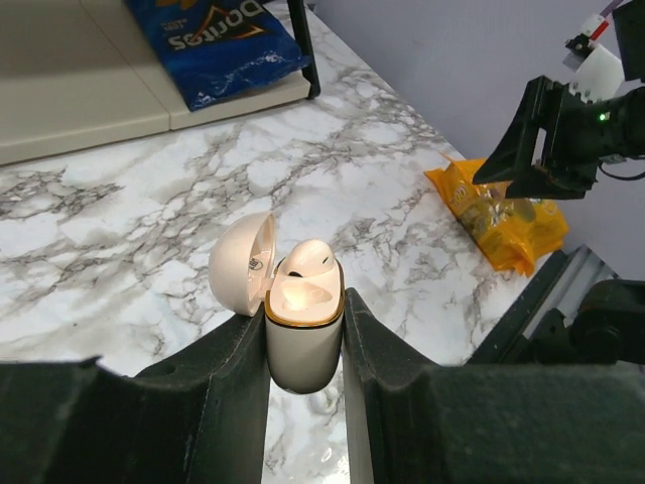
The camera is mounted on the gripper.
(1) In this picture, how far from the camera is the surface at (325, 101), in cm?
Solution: 65.4 cm.
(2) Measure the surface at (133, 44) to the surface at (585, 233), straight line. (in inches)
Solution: 30.2 in.
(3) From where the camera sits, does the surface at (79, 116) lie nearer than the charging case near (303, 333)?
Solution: No.
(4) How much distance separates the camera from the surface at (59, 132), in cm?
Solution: 39.1 cm.
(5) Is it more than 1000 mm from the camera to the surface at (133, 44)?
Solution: No.
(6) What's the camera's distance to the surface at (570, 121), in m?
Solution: 0.372 m.
